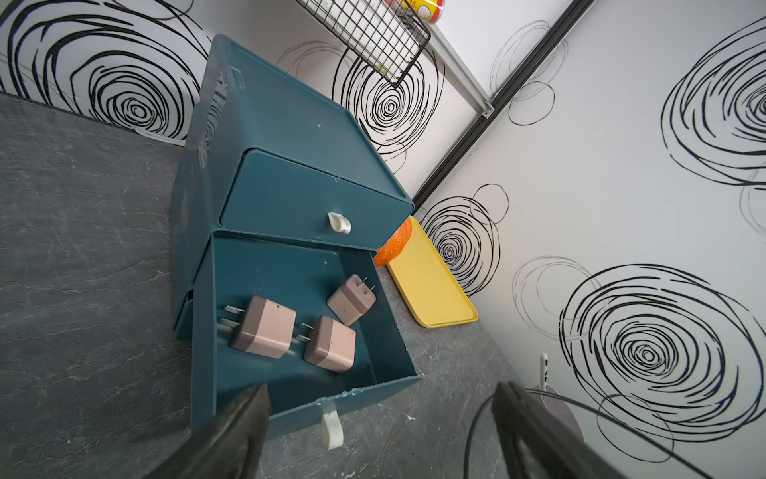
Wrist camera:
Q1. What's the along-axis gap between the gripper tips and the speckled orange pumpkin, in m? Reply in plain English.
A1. Along where the gripper points, the separation between its tips and the speckled orange pumpkin is 0.397 meters.

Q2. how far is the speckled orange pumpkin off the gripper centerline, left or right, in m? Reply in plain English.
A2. To be in line with the speckled orange pumpkin, the fingertips should slide 0.029 meters to the right.

